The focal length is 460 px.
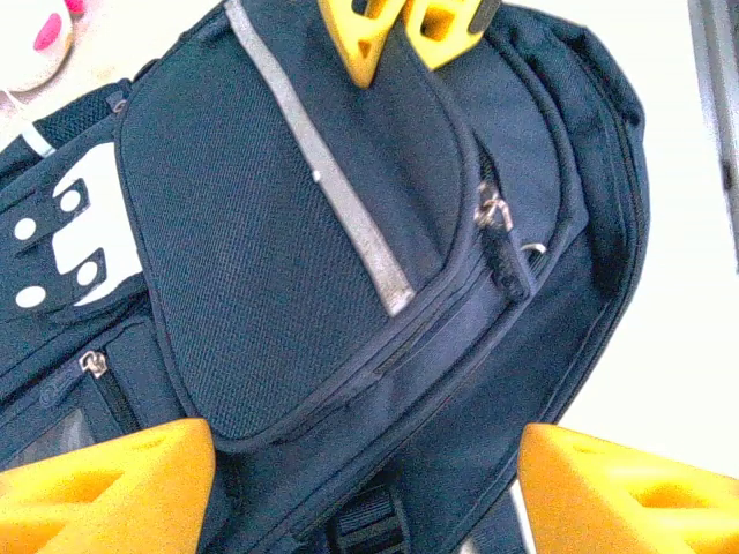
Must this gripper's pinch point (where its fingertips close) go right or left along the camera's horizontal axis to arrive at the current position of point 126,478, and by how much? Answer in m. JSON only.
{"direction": "left", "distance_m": 0.037}

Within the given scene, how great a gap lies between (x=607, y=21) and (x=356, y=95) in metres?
0.241

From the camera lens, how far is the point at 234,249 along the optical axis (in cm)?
19.4

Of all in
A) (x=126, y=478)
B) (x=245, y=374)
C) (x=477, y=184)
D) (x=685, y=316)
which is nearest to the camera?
(x=126, y=478)

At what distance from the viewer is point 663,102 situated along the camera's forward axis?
10.72 inches

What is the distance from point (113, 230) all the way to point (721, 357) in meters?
0.324

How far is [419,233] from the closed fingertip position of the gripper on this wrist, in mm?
73

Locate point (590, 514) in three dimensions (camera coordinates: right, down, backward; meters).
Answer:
(0.034, 0.035, -0.067)

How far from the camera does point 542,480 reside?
84mm

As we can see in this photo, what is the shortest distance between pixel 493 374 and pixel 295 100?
0.142 m

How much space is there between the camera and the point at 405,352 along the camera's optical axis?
153 mm

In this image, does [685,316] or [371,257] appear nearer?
[371,257]

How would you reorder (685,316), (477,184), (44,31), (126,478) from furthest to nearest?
(44,31), (685,316), (477,184), (126,478)

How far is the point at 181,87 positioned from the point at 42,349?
0.527ft

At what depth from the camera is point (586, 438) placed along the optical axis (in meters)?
0.083

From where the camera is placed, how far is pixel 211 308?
0.628ft

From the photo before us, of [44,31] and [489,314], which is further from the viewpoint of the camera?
[44,31]

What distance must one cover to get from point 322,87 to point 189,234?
90 mm

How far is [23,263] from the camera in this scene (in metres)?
0.268

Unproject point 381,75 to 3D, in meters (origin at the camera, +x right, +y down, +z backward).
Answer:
(0.007, -0.070, -0.155)

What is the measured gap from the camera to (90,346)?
234 mm

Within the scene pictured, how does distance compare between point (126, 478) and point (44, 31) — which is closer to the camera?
point (126, 478)

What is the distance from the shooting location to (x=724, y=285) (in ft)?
0.748

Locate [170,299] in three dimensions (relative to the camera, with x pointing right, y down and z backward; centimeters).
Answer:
(-8.7, 0.8, -20.5)

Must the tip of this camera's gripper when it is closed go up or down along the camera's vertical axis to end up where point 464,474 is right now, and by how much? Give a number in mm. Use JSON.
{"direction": "down", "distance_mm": 45}

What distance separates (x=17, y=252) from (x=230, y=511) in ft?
0.695

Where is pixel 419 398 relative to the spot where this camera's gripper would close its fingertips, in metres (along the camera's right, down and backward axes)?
(0.019, 0.007, -0.065)
